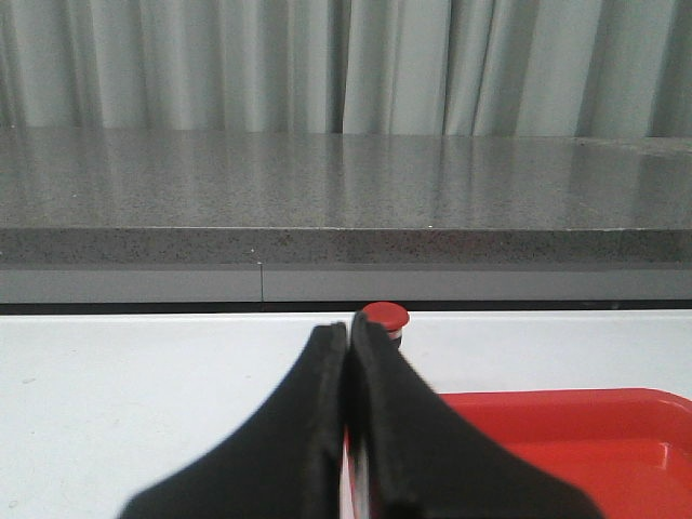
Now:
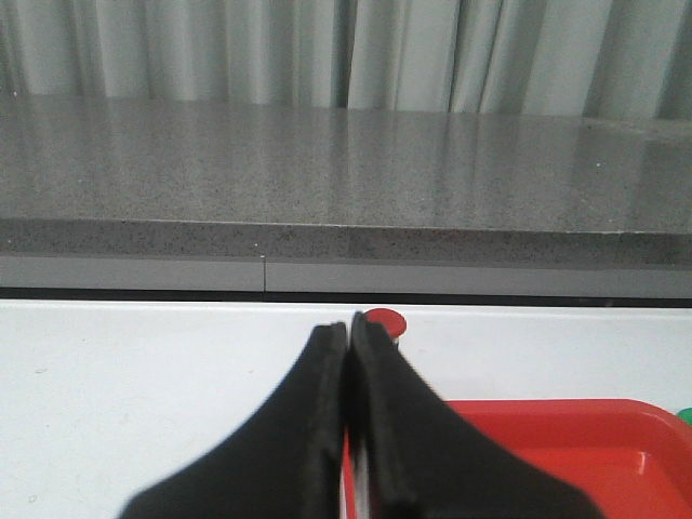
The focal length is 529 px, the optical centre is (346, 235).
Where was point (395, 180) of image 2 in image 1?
[392, 190]
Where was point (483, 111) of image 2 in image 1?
[477, 134]
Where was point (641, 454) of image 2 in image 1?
[663, 445]
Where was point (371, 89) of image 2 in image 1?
[366, 113]
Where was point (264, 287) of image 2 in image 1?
[262, 297]
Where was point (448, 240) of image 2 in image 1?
[448, 242]
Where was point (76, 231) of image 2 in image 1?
[69, 240]
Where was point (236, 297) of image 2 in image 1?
[233, 307]
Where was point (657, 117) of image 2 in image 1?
[650, 135]
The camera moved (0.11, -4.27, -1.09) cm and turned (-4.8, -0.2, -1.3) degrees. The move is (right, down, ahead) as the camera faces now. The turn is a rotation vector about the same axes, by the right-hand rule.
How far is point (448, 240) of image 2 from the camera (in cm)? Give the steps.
In image 1: (448, 242)
Lens distortion: small
With the camera's turn undone = (448, 242) rotated by (4.8, 0.2, 1.3) degrees = (450, 200)
Shift in y = 200 - 240 = -40 px
Pixels from centre = 200 - 235 = -35 px
Depth = (focal length * move down - pixels from centre * move ahead) / shift = (529 * (-4.27) - (-35) * (-1.09)) / (-40) = (-2258.83 - 38.15) / (-40) = -2296.98 / (-40) = 57.4 cm
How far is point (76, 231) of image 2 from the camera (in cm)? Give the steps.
In image 1: (69, 240)
Lens distortion: small
With the camera's turn undone = (69, 240) rotated by (4.8, 0.2, 1.3) degrees = (71, 189)
Shift in y = 189 - 231 = -42 px
Pixels from centre = 189 - 235 = -46 px
Depth = (focal length * move down - pixels from centre * move ahead) / shift = (529 * (-4.27) - (-46) * (-1.09)) / (-42) = (-2258.83 - 50.14) / (-42) = -2308.97 / (-42) = 55.0 cm
